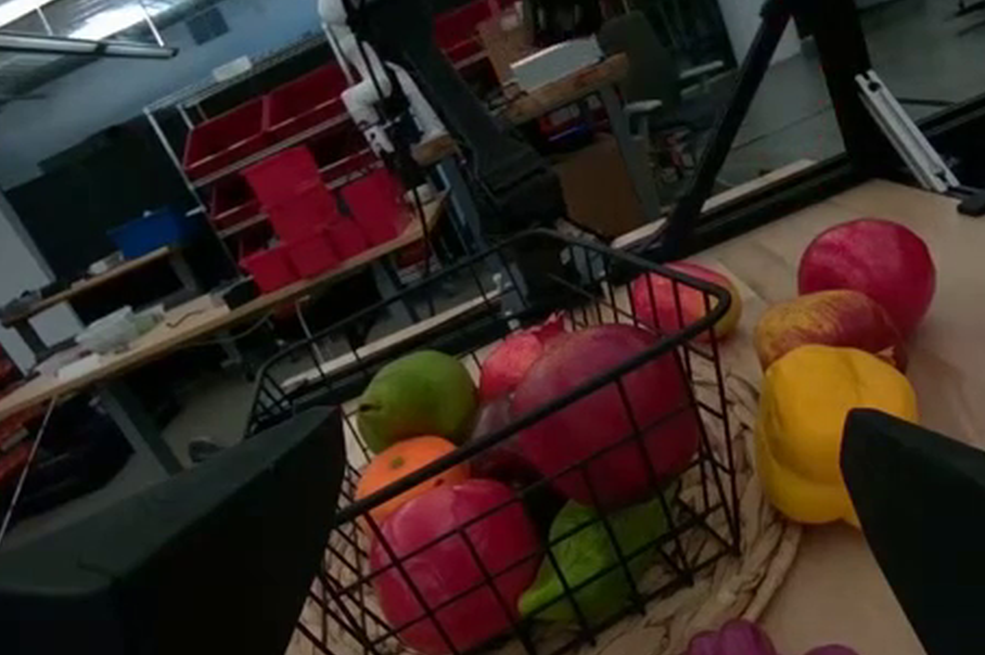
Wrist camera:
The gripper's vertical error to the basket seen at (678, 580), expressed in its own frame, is seventeen centimetres down.
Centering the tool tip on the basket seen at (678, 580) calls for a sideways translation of five centimetres to the right.
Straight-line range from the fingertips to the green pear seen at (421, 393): thirty-five centimetres.
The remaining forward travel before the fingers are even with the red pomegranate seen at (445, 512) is sixteen centimetres.
